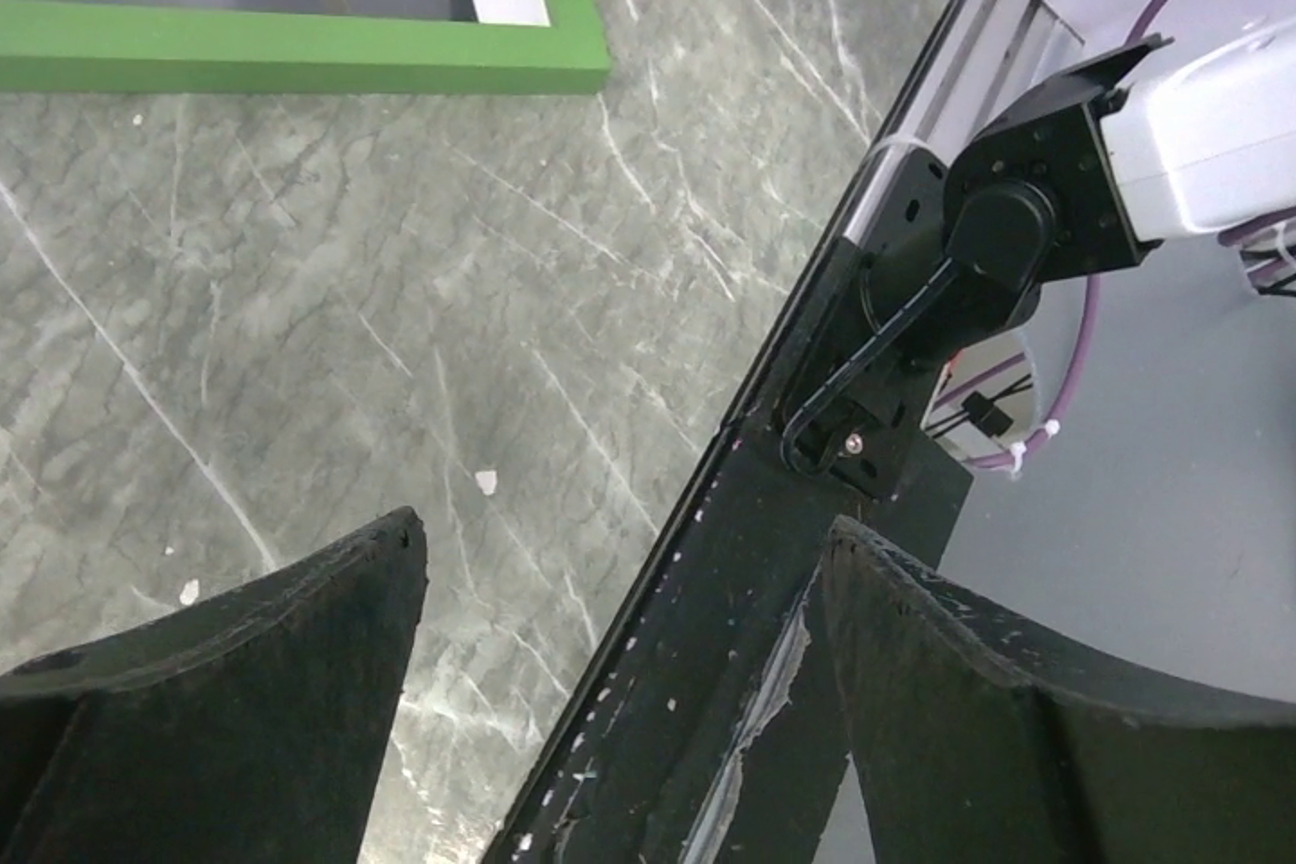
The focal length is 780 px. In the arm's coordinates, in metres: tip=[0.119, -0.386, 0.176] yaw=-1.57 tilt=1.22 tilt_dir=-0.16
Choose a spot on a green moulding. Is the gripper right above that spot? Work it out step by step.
Green moulding: at (13, 45)
Where the gripper would land: (459, 598)
Offset right in the picture ~ -0.167 m
Offset up in the picture ~ 0.169 m
Picture right, in the arm's axes = (cos(yaw), sin(yaw)) = (cos(-1.57), sin(-1.57)) = (0.001, -1.000)
Picture up, in the arm's axes = (-sin(yaw), cos(yaw)) = (1.000, 0.001)
Move = offset right * picture right + offset up * picture up = -0.167 * (0.001, -1.000) + 0.169 * (1.000, 0.001) = (0.169, 0.167) m
New position = tip + move = (0.119, -0.386) + (0.169, 0.167) = (0.288, -0.219) m
Length of the move = sqrt(0.169**2 + 0.167**2) = 0.238 m
Lined up (within 0.02 m)? 0.238 >= 0.02, so no
